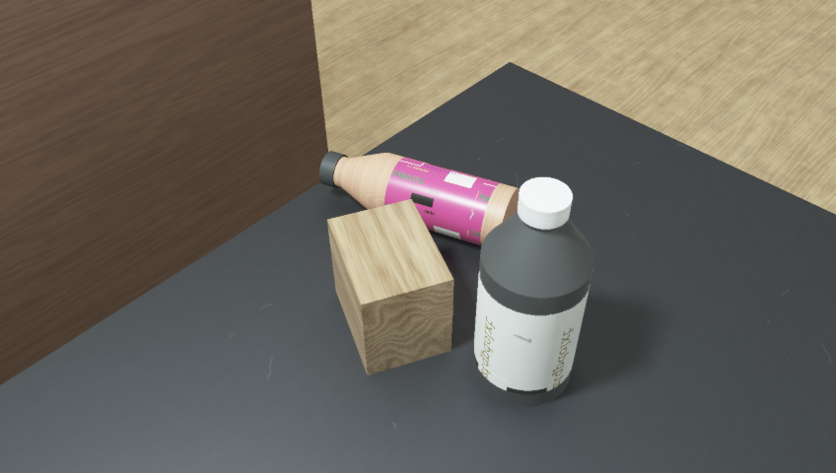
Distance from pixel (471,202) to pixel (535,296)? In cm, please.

17.0cm.

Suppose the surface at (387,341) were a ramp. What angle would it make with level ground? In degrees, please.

90 degrees.

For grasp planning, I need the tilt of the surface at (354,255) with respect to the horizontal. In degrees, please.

0 degrees.

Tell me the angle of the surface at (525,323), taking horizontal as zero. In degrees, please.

90 degrees.

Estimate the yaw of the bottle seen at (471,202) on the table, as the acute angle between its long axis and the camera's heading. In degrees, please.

66 degrees.

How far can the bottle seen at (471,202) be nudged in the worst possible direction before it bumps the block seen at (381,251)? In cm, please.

3.3cm.

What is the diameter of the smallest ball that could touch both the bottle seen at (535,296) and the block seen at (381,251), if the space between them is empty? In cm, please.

1.7cm.

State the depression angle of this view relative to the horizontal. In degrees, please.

45 degrees.

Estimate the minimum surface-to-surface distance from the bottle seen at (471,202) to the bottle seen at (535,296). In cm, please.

6.5cm.

